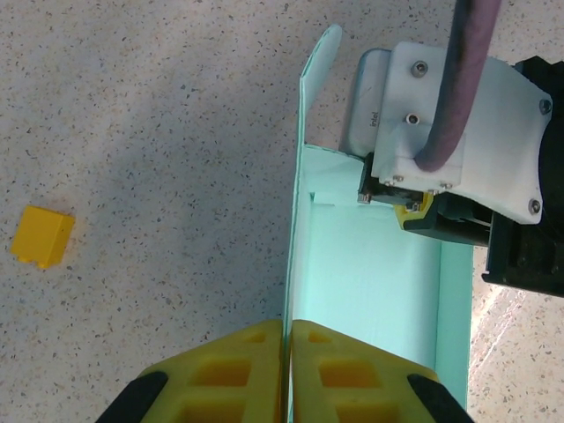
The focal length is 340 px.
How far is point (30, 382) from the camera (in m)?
0.258
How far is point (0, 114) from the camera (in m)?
0.286
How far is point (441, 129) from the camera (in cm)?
7.9
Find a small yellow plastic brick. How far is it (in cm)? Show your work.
Pixel: (44, 229)
Endpoints: (33, 261), (50, 211)
Size in the image = √((50 − 33)² + (261 − 211)²) = 53 px
Actual size ≈ 3.9 cm
Depth = focal length × actual size / size in the image = 340 × 3.9 / 53 = 25.0 cm
